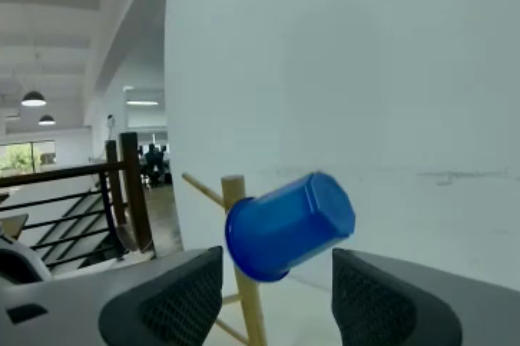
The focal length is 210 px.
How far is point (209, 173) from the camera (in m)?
0.713
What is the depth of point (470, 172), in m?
0.267
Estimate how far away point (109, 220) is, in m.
1.614
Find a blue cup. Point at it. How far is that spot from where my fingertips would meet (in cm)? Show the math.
Where the fingertips would meet: at (266, 249), depth ≈ 10.7 cm
Blue cup: at (274, 232), depth ≈ 13.7 cm
Ahead = object depth − fingertip depth = 13.7 − 10.7 = 3.0 cm
Right of the fingertips ≈ 0.3 cm
Down from the fingertips ≈ 0.2 cm
Straight-line distance = √(ahead² + right² + down²) = √(3.0² + 0.3² + 0.2²) = 3.0 cm
